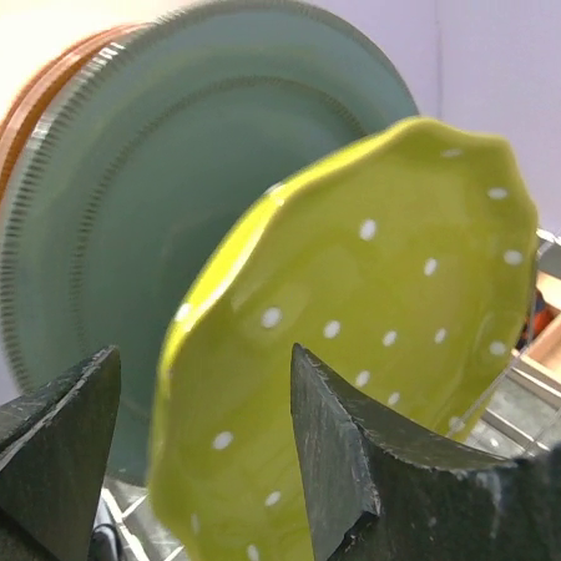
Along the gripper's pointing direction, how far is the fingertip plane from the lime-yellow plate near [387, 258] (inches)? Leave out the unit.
1.9

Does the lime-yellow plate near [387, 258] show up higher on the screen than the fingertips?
Yes.

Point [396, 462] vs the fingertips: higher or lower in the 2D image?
Lower.

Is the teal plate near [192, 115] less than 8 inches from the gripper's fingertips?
Yes.

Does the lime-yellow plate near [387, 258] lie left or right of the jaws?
right

